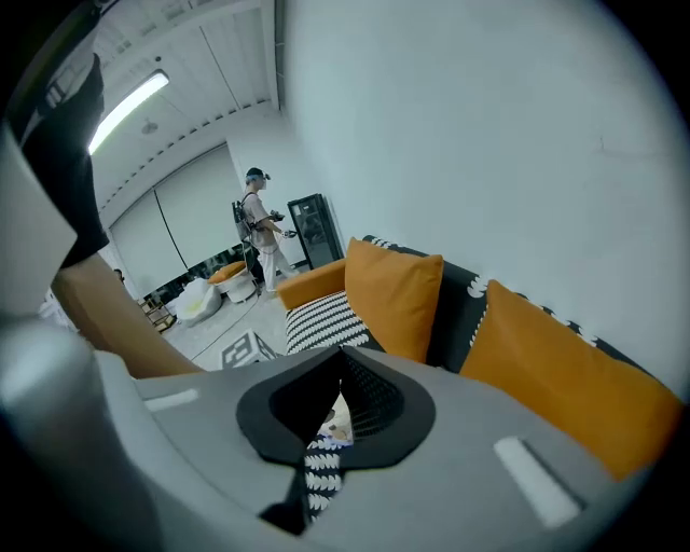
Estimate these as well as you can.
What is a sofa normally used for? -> Sitting or lounging on
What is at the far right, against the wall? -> An orange cushion
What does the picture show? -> A wide-angle view past a grey gripper of a white-walled room with a patterned sofa, orange cushions and a person standing in the background wearing a headset.
Along the viewing direction, how far away is point (211,165) in feet? Roughly is fine. -> 7
Estimate depth: point (302,160). Measure in feet. Roughly is fine. -> 8
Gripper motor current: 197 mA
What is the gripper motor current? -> 197 mA
Can you tell if point (410,153) is closer to the camera than the black cabinet seen at (315,230)? Yes or no? -> yes
